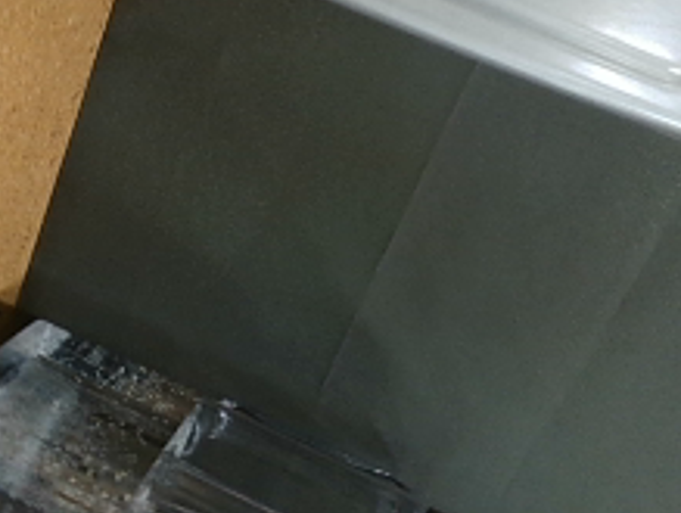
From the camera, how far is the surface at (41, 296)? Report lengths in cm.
59.0 centimeters
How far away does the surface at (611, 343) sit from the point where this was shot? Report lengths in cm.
51.8 centimeters
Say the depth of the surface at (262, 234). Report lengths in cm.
54.4 centimeters
